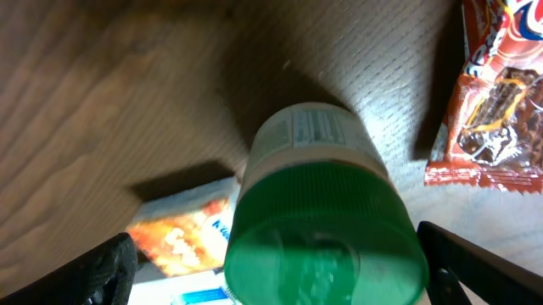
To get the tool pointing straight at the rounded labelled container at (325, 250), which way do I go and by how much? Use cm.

Slide 1.7cm right and 1.1cm up.

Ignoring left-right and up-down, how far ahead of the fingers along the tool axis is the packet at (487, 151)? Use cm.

4.5cm along the approach axis.

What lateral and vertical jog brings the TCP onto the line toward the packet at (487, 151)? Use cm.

About 10.2cm right and 1.8cm up.

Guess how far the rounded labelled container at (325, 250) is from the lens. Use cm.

I'd say 8.0cm.

